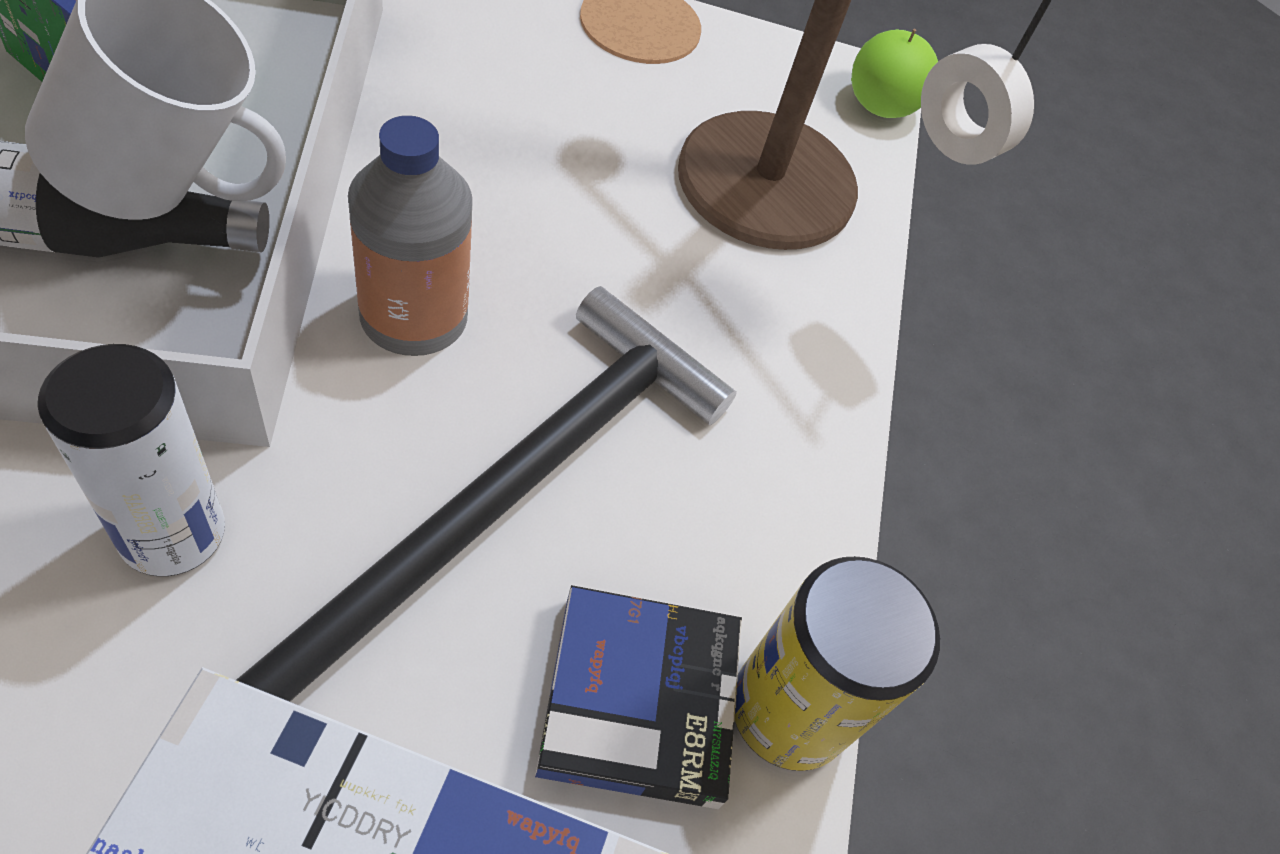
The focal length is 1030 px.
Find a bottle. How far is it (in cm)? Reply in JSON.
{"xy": [102, 235], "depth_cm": 59.0}
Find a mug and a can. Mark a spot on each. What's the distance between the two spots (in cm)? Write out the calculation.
Mug: pixel (134, 127), depth ≈ 51.1 cm
Can: pixel (835, 662), depth ≈ 43.0 cm
Difference in the image plane ≈ 41.6 cm
Depth difference = 51.1 − 43.0 = 8.1 cm
Distance = √(difference in the image plane² + depth difference²) = √(41.6² + 8.1²) = 42.4 cm
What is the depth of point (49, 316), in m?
0.595
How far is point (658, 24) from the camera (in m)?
0.837
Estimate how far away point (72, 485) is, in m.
0.545
